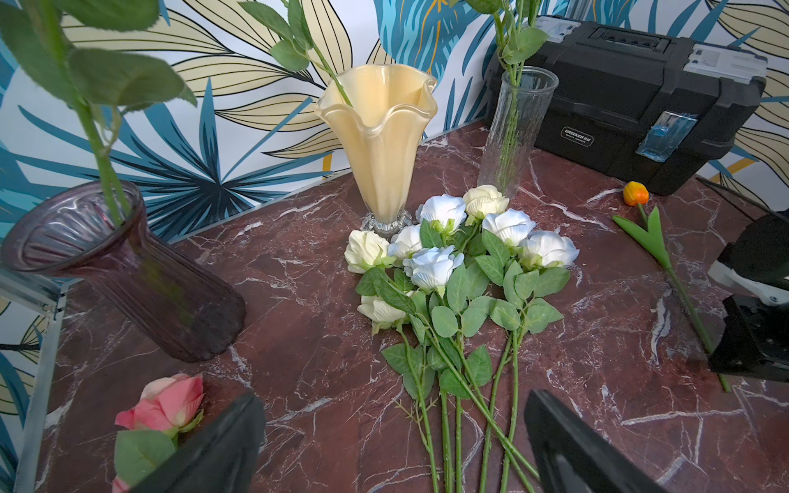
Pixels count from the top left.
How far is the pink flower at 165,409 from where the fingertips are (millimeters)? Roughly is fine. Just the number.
341
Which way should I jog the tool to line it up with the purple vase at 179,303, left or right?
left
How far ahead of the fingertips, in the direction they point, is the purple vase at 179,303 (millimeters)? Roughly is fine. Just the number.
181
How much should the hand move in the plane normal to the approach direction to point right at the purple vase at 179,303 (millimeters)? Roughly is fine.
236 left, then 102 down
